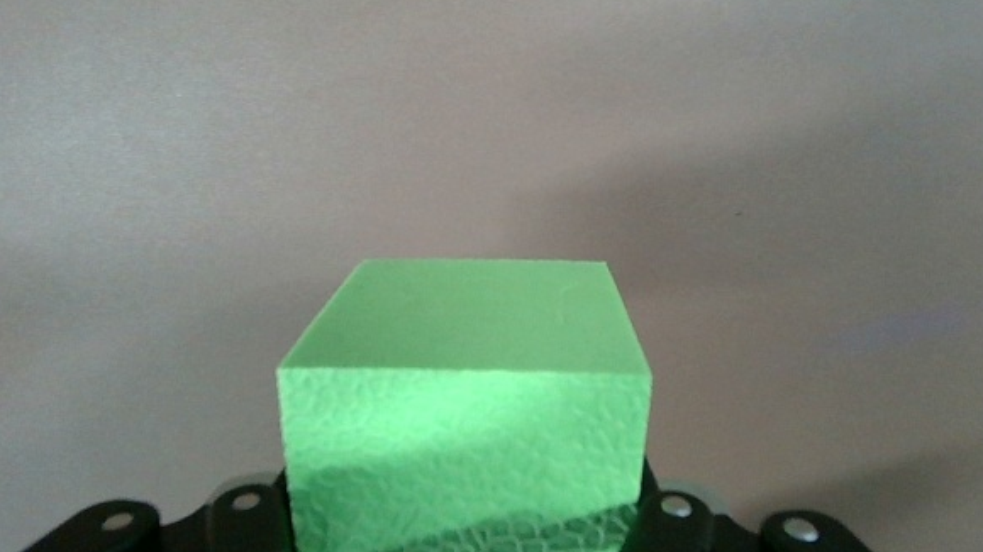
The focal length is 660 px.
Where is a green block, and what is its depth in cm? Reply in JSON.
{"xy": [463, 395], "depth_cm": 10.6}
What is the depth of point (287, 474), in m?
0.12
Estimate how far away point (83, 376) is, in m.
0.28
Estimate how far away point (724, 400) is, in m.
0.30
